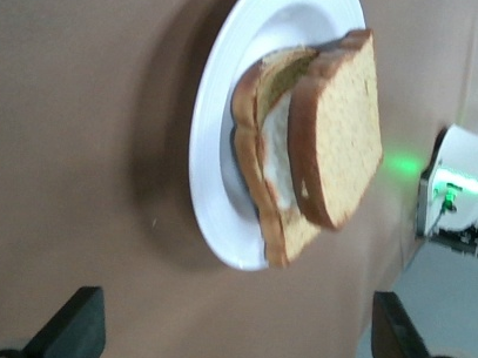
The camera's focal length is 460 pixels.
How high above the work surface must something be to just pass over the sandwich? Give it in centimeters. 8 centimetres
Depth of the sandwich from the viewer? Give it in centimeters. 26 centimetres
